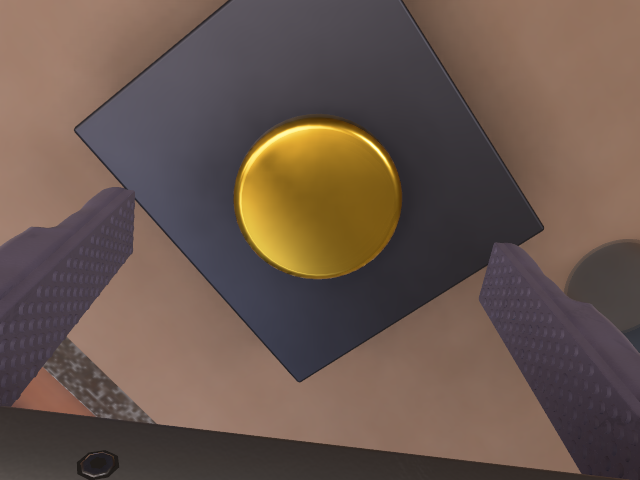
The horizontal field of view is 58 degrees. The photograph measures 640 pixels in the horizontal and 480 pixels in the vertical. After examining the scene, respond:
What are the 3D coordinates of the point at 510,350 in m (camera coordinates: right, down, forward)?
(0.060, 0.035, 0.181)

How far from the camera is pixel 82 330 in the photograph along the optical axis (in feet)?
1.192

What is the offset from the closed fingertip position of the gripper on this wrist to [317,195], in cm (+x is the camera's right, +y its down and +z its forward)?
(0.1, -2.1, 2.4)

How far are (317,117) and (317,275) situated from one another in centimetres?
6.7

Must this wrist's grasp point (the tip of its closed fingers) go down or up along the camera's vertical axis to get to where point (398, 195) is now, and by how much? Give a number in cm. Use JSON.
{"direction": "up", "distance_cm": 2.1}

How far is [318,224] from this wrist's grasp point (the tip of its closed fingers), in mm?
30

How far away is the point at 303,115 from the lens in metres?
0.231

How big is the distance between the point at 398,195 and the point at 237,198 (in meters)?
0.066

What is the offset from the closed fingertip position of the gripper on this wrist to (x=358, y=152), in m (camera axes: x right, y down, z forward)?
(0.018, -0.037, 0.017)

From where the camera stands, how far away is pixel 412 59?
24.6cm

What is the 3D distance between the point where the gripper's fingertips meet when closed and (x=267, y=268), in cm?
7.8

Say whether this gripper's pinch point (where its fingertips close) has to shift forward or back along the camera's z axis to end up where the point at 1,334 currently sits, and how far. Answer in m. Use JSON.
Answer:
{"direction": "back", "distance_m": 0.094}

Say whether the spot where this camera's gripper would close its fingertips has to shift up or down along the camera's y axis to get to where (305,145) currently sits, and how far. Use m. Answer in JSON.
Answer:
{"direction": "up", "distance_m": 0.040}

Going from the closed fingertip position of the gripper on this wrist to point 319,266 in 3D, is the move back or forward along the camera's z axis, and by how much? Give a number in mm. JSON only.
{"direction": "forward", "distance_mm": 35}

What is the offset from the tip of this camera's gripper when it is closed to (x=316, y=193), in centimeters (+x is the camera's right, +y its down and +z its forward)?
(0.1, -2.1, 2.3)

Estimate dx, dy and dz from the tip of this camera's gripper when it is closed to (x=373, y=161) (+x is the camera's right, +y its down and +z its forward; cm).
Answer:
(2.4, -3.4, 1.9)

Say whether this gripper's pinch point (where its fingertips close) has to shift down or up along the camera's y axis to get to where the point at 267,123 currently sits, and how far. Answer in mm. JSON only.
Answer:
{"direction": "up", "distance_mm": 55}

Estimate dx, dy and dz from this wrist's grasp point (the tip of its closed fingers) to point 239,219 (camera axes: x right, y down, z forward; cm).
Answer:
(-3.1, -1.1, 2.8)

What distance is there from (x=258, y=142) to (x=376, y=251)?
2.62 inches

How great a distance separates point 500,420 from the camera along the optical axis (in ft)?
1.285
